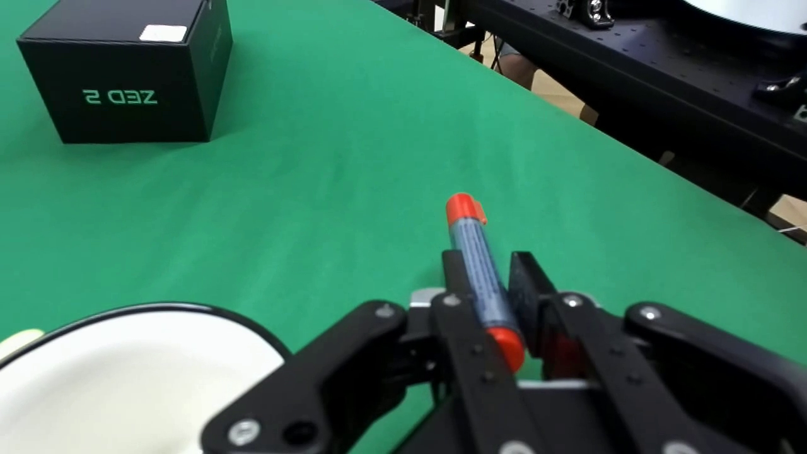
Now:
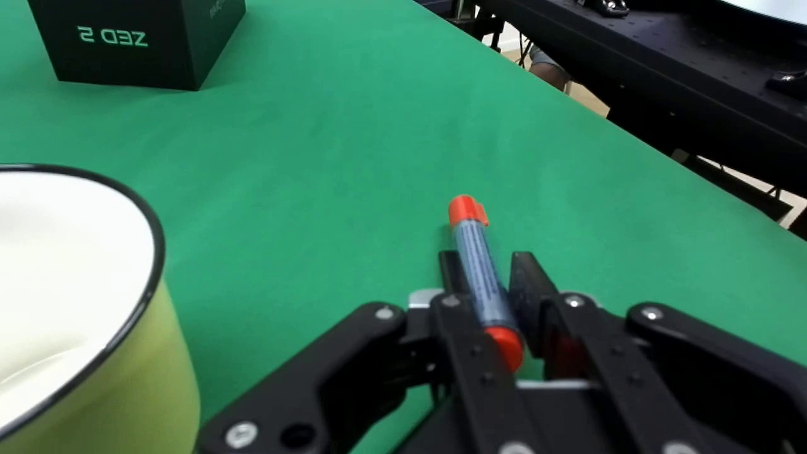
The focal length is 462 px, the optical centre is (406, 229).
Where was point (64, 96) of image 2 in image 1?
[72, 160]
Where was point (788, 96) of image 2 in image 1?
[774, 106]
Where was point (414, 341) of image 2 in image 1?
on the gripper
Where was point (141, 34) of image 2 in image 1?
[150, 92]
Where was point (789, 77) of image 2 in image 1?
[773, 87]
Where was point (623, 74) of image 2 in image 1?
[615, 87]
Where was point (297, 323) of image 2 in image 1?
hidden
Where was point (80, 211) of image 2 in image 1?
[213, 352]
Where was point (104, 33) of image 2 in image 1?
[112, 94]
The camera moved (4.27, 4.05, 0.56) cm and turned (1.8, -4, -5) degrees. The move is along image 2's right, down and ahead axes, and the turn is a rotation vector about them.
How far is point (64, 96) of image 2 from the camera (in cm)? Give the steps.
Match in image 1: (72, 160)
Lens distortion: small
With the camera's turn undone = (72, 160) rotated by (-1.8, 4, 5) degrees = (126, 152)
Disparity in x = 126 - 64 = 62 px
Pixels from centre = 126 - 406 = -280 px
Depth = (focal length * move right - pixels from centre * move ahead) / disparity = (462 * 4.27 - (-280) * 0.56) / 62 = (1972.74 - (-156.8)) / 62 = 2129.54 / 62 = 34.3 cm
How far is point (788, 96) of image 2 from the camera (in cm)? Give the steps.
Match in image 1: (774, 106)
Lens distortion: small
With the camera's turn undone = (774, 106) rotated by (-1.8, 4, 5) degrees = (836, 150)
Disparity in y = 150 - 96 = 54 px
Pixels from centre = 150 - 229 = -79 px
Depth = (focal length * move down - pixels from centre * move ahead) / disparity = (462 * 4.05 - (-79) * 0.56) / 54 = (1871.1 - (-44.24)) / 54 = 1915.34 / 54 = 35.5 cm
